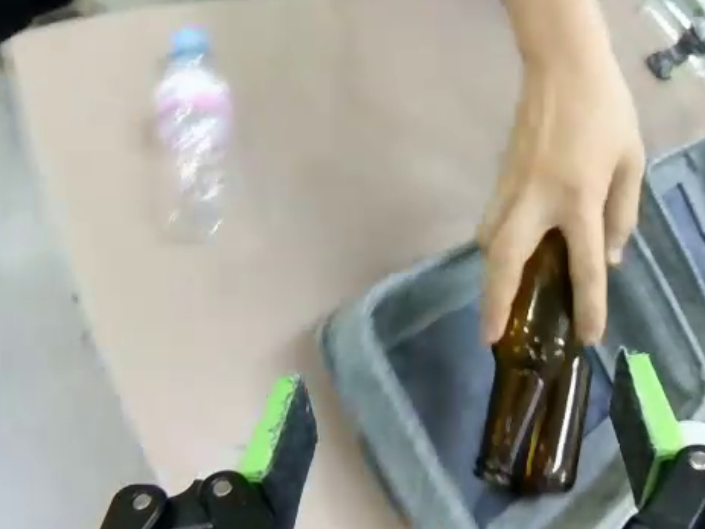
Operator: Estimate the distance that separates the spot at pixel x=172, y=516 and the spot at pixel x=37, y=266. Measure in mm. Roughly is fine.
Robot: 1212 mm
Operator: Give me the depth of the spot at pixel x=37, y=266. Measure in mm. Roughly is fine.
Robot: 1103 mm
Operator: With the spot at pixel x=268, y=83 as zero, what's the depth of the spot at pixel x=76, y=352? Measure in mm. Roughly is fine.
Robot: 621 mm
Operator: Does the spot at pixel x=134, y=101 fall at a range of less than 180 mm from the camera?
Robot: nope
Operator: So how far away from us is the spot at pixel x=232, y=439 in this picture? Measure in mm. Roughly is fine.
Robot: 333 mm
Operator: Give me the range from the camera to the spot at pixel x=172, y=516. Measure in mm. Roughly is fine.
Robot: 95 mm
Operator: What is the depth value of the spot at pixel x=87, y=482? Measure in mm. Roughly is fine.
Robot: 987 mm
